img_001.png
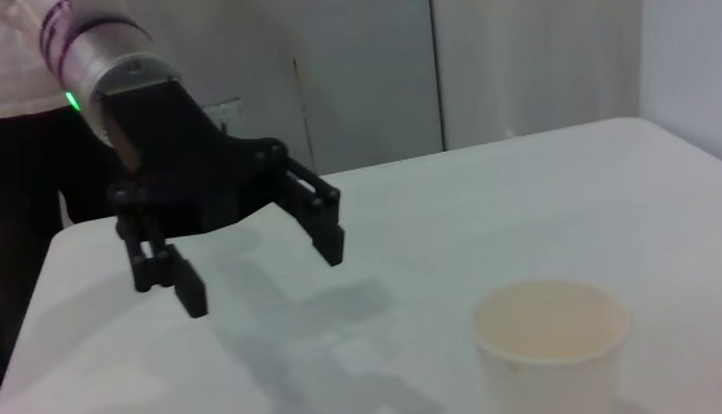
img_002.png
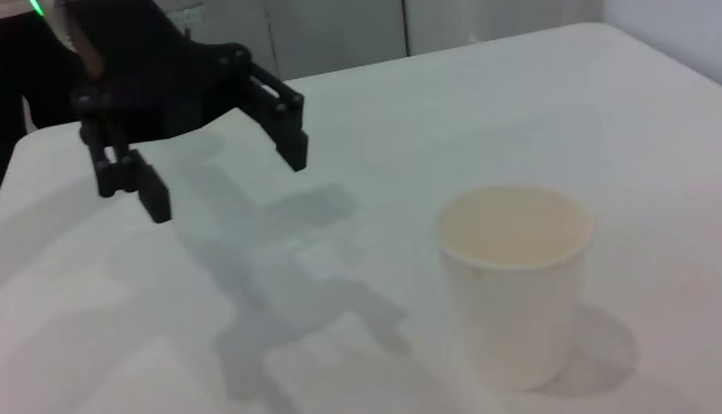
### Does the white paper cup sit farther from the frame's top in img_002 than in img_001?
No

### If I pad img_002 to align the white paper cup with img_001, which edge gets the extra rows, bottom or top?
Top

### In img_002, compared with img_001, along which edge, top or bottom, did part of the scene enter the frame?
Bottom

